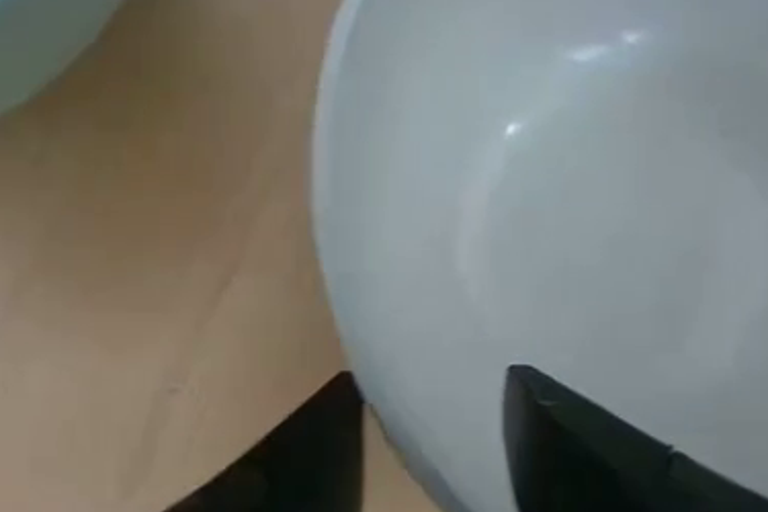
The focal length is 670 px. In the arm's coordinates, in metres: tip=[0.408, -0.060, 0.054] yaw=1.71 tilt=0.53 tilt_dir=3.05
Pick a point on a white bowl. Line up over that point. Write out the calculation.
White bowl: at (664, 117)
Going straight down, the gripper lands at: (415, 403)
Gap right in the image ≈ 0.067 m
Gap up in the image ≈ 0.067 m
Image right, in the arm's axes = (cos(yaw), sin(yaw)) = (cos(1.71), sin(1.71)) = (-0.139, 0.990)
Image up, in the arm's axes = (-sin(yaw), cos(yaw)) = (-0.990, -0.139)
Move = gap right * image right + gap up * image up = 0.067 * (-0.139, 0.990) + 0.067 * (-0.990, -0.139) = (-0.076, 0.057) m
Goal = tip + move = (0.408, -0.060) + (-0.076, 0.057) = (0.332, -0.003) m
Distance to move = sqrt((-0.076)^2 + 0.057^2) = 0.095 m
Lined up already (within 0.02 m)? 0.095 >= 0.02, so no
